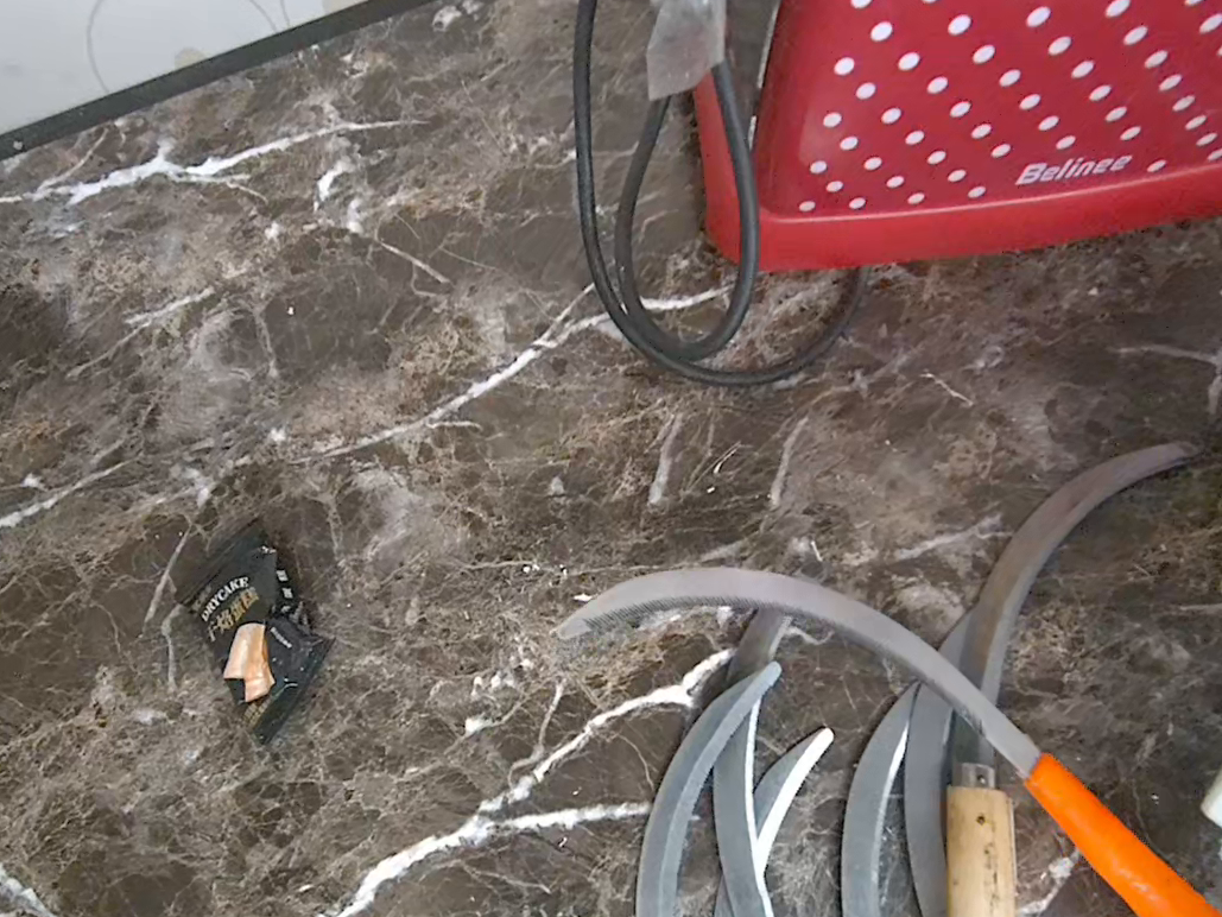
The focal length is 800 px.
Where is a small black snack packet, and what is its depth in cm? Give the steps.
Location: (251, 614)
Opposite edges: (213, 555), (300, 702)
Apparent span = sqrt((300 - 213)^2 + (702 - 555)^2) = 171 px
Physical span: about 7.6 cm
Depth = focal length * physical span / apparent span = 800 * 7.6 / 171 = 35.6 cm
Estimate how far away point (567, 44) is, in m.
0.420
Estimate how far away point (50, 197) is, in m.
0.432
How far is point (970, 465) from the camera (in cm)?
35.0
